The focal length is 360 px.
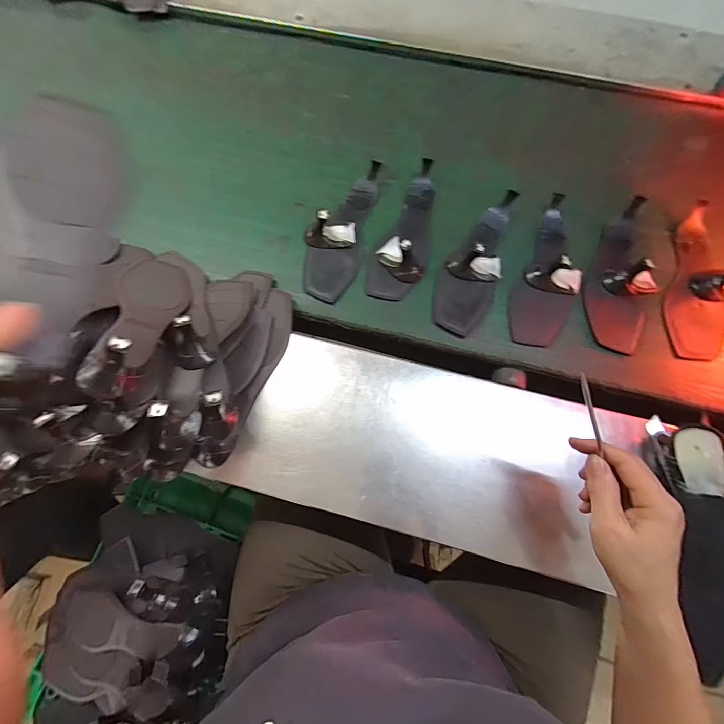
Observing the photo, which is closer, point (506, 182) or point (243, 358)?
point (243, 358)

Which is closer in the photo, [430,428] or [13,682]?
[13,682]

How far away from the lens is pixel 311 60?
0.667 metres

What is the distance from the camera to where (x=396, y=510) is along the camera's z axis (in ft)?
1.314

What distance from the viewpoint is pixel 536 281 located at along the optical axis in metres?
0.504

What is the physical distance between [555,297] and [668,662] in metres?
0.391

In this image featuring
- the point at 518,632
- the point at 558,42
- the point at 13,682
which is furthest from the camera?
the point at 558,42

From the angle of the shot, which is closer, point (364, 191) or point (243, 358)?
point (243, 358)

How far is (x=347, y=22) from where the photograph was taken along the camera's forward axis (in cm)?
68.9

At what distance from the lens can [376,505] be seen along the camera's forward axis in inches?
15.94

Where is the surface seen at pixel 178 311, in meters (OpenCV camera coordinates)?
(-0.220, -0.061, 0.426)

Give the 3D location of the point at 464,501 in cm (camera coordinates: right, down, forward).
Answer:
(11.8, 16.1, 40.9)

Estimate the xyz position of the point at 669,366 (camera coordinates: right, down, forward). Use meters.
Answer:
(0.411, 0.007, 0.475)

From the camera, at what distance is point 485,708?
0.228 metres

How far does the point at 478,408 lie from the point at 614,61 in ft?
2.467

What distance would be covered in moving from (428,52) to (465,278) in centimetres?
48.2

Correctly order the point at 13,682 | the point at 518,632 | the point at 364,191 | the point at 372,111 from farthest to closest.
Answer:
the point at 372,111
the point at 364,191
the point at 518,632
the point at 13,682

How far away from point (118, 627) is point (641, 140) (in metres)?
1.083

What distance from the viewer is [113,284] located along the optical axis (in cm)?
41.1

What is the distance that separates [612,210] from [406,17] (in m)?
0.547

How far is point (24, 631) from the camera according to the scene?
837 millimetres

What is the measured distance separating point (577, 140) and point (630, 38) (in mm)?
304

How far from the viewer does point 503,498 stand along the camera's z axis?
414 mm
